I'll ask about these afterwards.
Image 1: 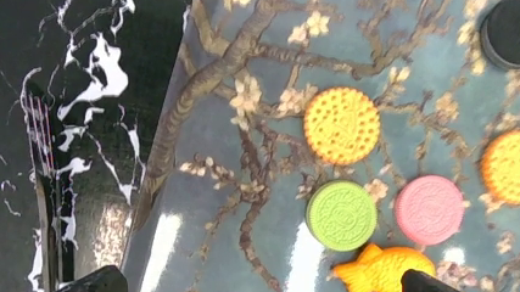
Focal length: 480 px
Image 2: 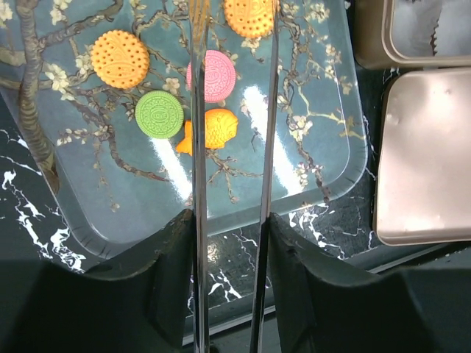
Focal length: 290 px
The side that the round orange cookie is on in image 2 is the left.
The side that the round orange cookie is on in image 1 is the right.
